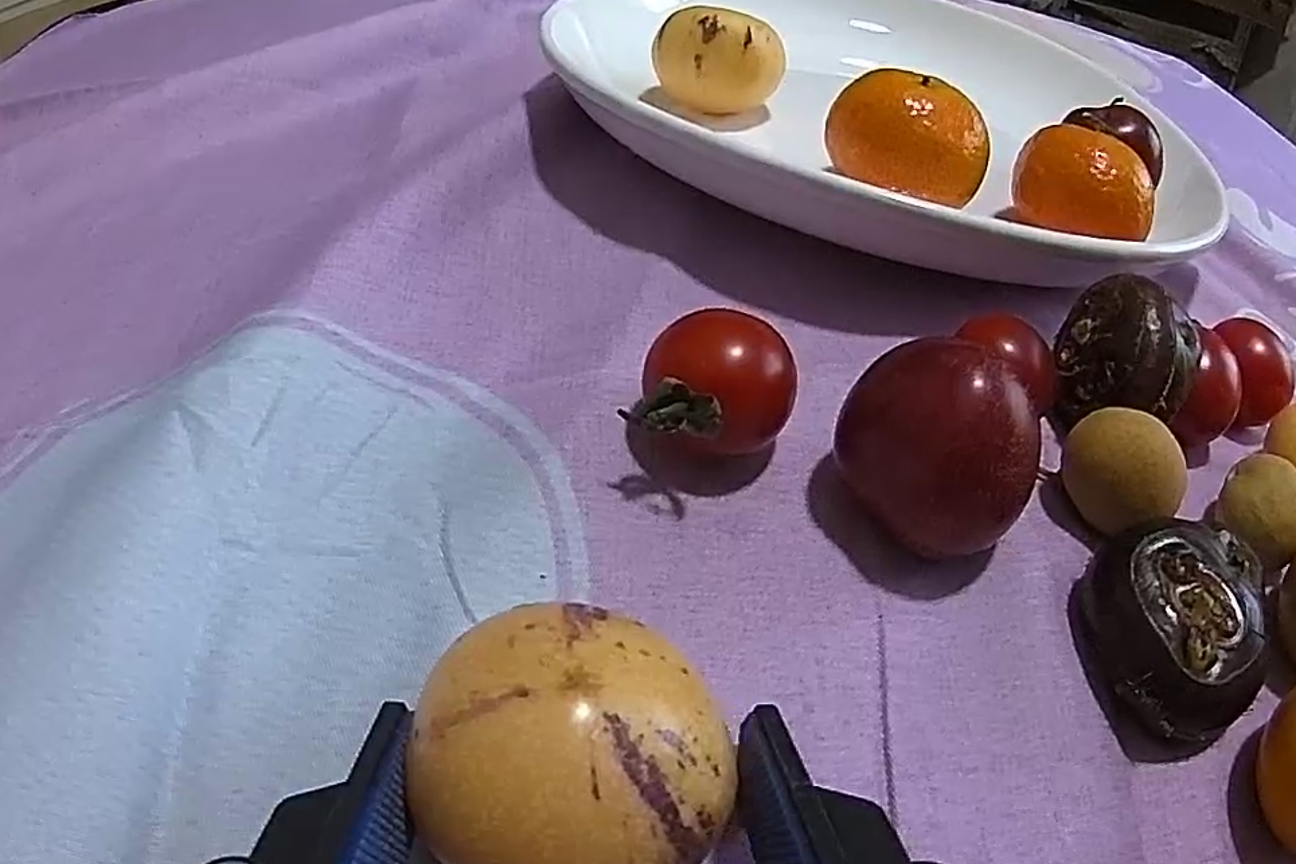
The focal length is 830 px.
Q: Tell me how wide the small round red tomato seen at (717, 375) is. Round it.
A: About 3 centimeters
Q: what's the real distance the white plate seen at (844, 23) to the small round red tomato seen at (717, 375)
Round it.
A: About 28 centimeters
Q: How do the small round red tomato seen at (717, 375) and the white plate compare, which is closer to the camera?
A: The small round red tomato
